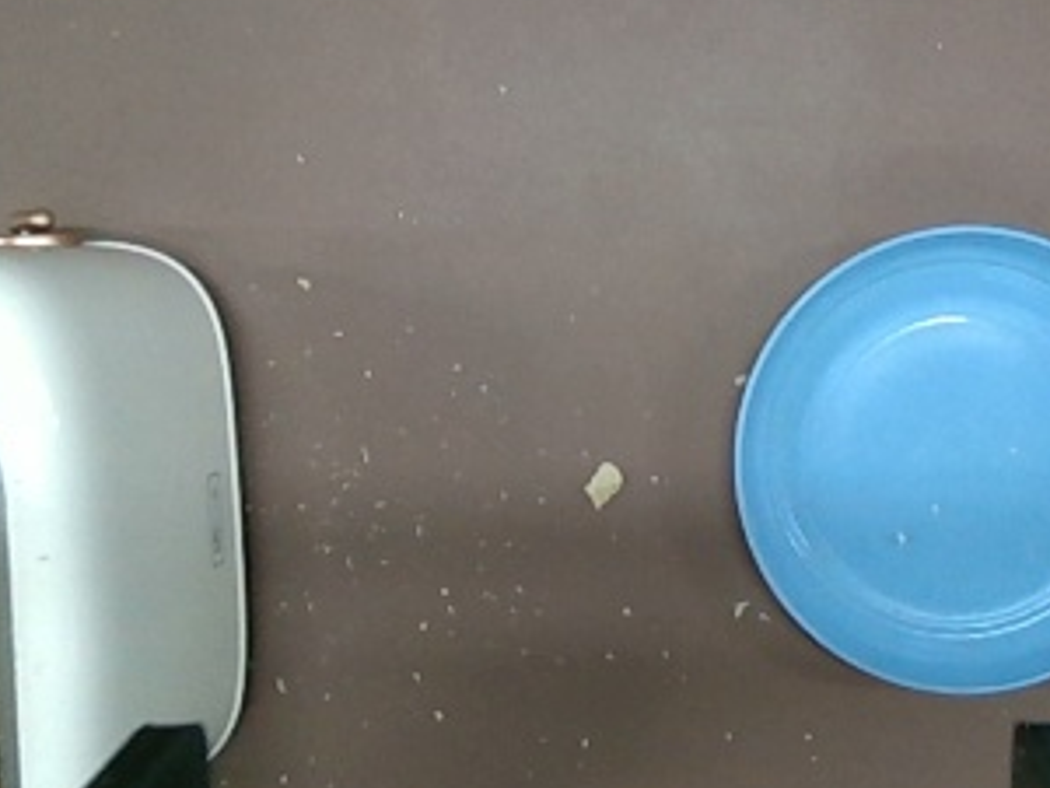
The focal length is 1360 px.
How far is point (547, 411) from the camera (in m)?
0.595
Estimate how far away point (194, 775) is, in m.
0.145
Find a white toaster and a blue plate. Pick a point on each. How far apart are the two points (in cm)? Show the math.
White toaster: at (54, 355), depth ≈ 44.1 cm
Blue plate: at (964, 432), depth ≈ 59.0 cm
Offset in the image plane ≈ 32.9 cm
Depth offset = 59.0 - 44.1 = 14.9 cm
Distance = √(offset in the image plane² + depth offset²) = √(32.9² + 14.9²) = 36.1 cm
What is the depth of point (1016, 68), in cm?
60.1
